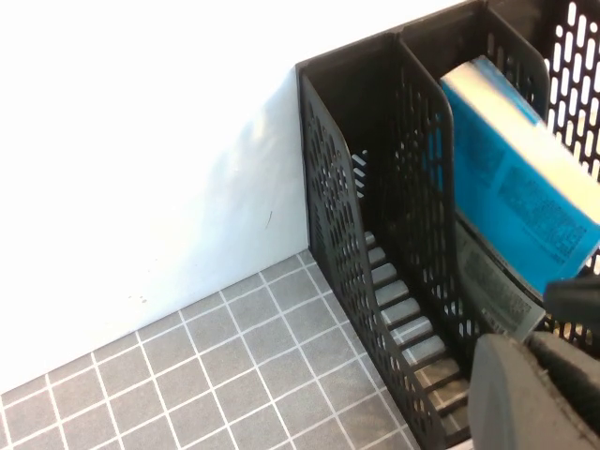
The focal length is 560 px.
depth of the spot at (423,263): 576 mm
depth reading for the spot at (235,338): 624 mm
lens-to-spot at (526,193) distance: 444 mm
